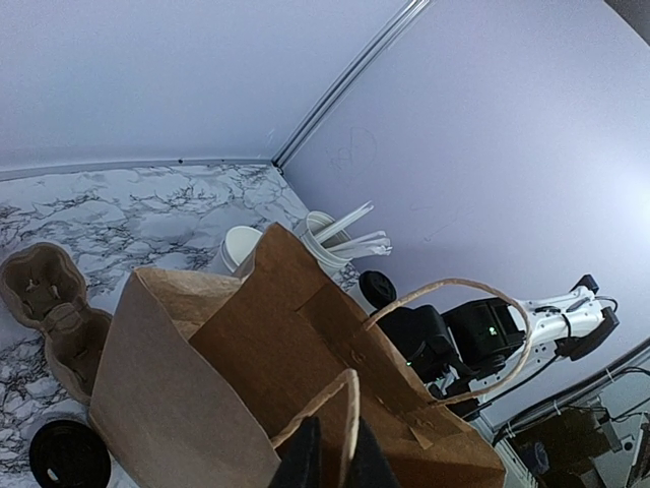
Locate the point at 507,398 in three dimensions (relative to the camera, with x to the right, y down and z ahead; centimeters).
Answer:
(47.2, 39.5, 78.0)

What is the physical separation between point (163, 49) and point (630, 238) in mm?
998

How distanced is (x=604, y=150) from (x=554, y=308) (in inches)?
18.61

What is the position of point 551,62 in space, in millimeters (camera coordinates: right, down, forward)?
(500, -426, 587)

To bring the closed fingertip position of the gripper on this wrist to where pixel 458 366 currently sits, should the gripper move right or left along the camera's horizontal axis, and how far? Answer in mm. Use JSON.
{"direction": "right", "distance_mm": 131}

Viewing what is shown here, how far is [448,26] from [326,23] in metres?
0.31

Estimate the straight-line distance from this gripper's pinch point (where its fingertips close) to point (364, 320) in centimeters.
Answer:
13.1

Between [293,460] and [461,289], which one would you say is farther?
[461,289]

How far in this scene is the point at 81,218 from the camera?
436 mm

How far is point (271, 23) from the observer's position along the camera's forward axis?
543mm

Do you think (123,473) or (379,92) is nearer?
(123,473)

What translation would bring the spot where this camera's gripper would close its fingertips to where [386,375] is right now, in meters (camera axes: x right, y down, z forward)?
(0.037, 0.033, 0.131)

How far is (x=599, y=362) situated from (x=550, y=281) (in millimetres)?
261

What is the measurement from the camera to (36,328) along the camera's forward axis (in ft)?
0.89

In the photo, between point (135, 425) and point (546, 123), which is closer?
point (135, 425)

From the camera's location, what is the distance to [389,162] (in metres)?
0.84

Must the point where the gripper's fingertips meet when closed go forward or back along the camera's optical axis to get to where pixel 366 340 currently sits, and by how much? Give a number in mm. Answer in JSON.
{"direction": "forward", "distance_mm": 127}

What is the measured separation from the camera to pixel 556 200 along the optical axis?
652mm

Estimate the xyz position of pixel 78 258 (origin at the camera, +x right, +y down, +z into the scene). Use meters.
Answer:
(-0.359, 0.012, 0.398)

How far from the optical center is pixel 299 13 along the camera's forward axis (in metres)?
0.56

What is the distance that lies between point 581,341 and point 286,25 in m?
0.76

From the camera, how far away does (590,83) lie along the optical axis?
55.1 cm

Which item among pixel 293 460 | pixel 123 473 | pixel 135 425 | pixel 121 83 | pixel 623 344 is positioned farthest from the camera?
pixel 623 344

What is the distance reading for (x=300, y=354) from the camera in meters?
0.22

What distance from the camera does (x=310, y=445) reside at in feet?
0.25

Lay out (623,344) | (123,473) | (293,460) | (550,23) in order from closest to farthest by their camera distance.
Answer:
1. (293,460)
2. (123,473)
3. (550,23)
4. (623,344)

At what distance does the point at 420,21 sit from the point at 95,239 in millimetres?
858
